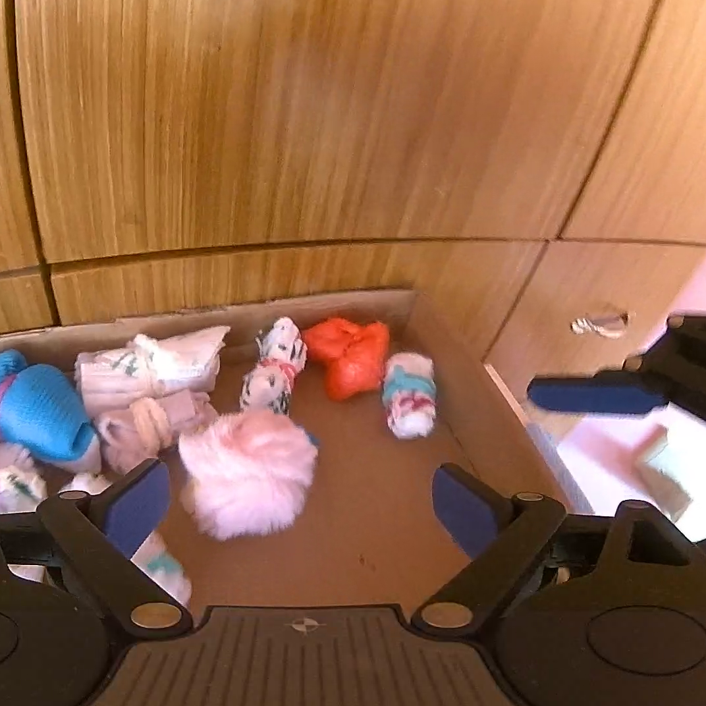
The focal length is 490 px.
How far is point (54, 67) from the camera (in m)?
0.146
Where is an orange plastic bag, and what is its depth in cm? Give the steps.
Location: (355, 352)
Edges: (339, 318), (363, 391)
Size in the image = √((363 - 339)² + (391 - 318)²) = 77 px
Real size ≈ 4.7 cm
Distance from the camera = focal length · real size / size in the image = 490 · 4.7 / 77 = 29.9 cm
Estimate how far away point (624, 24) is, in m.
0.191
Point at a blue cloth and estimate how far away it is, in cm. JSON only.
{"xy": [43, 417], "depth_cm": 21.1}
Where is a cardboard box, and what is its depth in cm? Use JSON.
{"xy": [369, 539], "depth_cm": 23.9}
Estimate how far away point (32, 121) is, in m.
0.159
